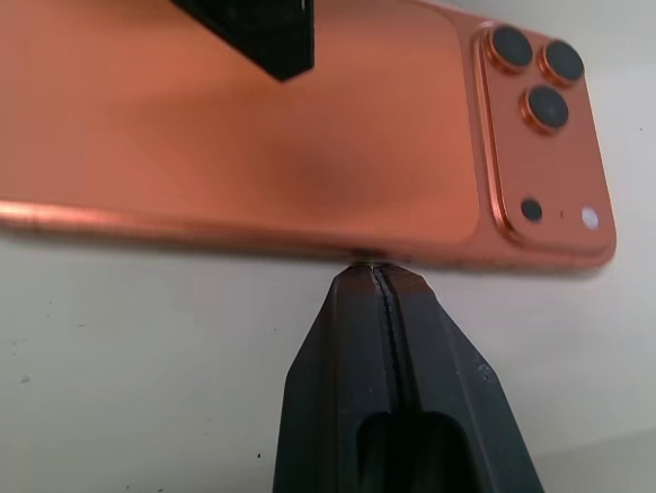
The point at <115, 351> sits 8.6 centimeters from the camera.
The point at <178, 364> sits 8.7 centimeters from the camera.
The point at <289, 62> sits 8.1 centimeters from the camera.
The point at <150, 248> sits 8.6 centimeters from the camera.
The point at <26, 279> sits 8.1 centimeters from the camera.
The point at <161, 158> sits 8.5 centimeters from the camera.
